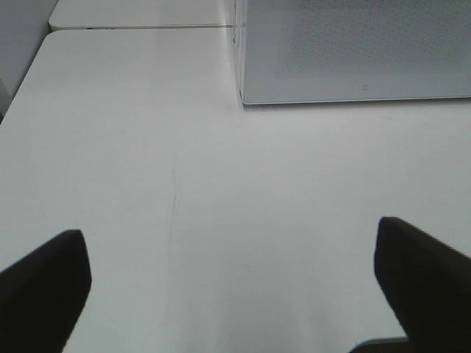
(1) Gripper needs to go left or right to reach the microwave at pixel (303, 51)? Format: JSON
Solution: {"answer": "right"}
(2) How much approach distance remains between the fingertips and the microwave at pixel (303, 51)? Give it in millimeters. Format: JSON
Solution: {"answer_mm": 377}
